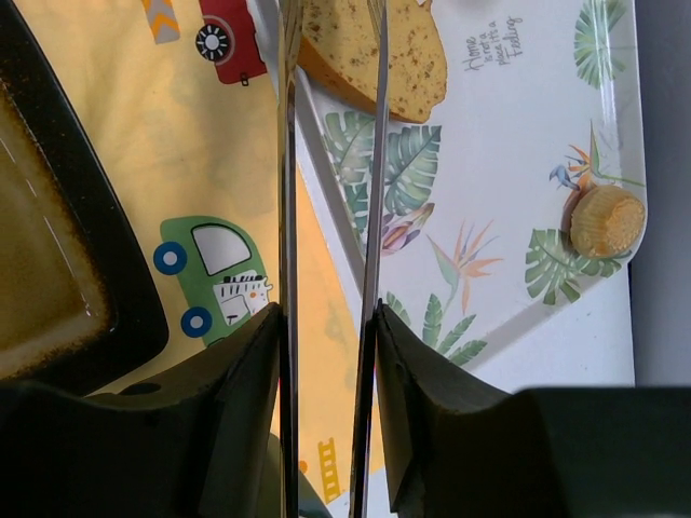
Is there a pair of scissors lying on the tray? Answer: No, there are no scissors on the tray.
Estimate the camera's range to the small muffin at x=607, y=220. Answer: ~35.0 cm
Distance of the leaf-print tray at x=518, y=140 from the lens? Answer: ~33.7 cm
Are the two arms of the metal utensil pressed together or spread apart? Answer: Spread apart
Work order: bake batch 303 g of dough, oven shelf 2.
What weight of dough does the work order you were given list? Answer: 303 g
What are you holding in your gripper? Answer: Metal tongs
